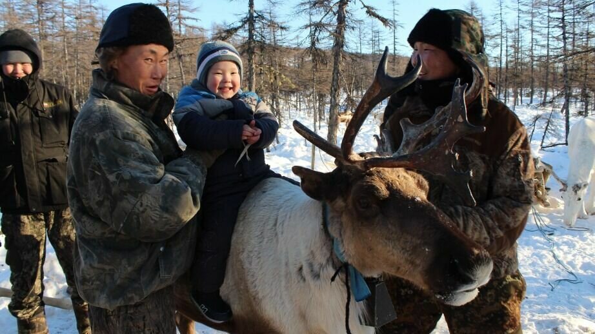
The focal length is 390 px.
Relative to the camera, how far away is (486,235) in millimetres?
2203

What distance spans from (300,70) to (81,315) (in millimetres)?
31261

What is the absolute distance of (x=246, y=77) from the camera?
22.3 m

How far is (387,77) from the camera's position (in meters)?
2.23

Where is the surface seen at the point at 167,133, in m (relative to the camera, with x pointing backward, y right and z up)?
(-2.49, -0.83, 0.22)

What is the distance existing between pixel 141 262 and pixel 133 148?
66cm

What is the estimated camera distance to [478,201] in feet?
8.04

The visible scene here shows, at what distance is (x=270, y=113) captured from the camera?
9.70 ft

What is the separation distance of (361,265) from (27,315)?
363 centimetres

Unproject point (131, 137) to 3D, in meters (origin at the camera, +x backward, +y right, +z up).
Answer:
(-2.06, -0.87, 0.15)

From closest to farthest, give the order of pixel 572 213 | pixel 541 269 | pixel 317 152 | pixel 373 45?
pixel 541 269, pixel 572 213, pixel 317 152, pixel 373 45

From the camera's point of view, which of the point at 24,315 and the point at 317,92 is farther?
the point at 317,92

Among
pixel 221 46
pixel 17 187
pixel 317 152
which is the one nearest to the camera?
pixel 221 46

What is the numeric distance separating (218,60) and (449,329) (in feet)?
8.11

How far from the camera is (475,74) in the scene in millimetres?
2348

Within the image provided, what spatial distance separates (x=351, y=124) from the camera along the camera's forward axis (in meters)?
2.31

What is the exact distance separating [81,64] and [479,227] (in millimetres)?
42367

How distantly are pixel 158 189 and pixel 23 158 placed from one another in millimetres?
2871

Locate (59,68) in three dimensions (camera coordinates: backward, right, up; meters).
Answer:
(-35.88, -21.85, 9.10)

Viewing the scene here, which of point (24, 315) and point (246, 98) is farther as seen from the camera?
point (24, 315)

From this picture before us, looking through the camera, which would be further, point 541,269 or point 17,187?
point 541,269

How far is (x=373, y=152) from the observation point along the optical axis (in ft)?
8.55

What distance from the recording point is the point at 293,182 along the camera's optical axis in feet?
10.8
